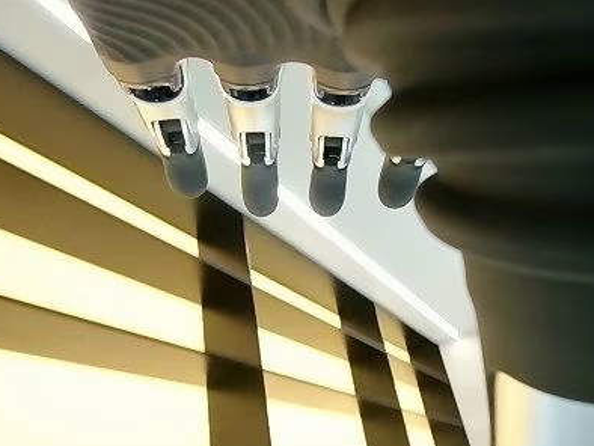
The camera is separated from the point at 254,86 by 4.9 inches.
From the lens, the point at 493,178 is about 2.6 inches away.
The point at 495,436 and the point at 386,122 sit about 3.1 inches from each other.
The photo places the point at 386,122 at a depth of 3.0 inches.
